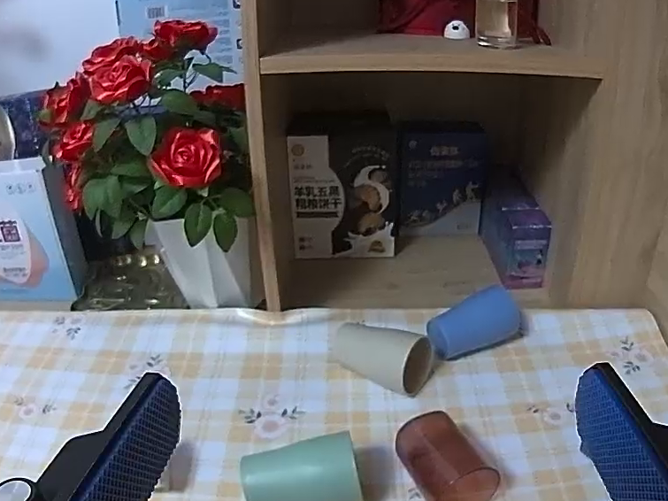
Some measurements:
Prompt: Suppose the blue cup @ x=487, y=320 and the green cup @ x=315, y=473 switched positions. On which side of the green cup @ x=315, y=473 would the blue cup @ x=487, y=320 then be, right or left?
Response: Left

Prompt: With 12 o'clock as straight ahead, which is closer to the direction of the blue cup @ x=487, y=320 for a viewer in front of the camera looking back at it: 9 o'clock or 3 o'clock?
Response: 9 o'clock

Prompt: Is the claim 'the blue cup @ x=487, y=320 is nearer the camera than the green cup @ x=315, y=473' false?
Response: Yes

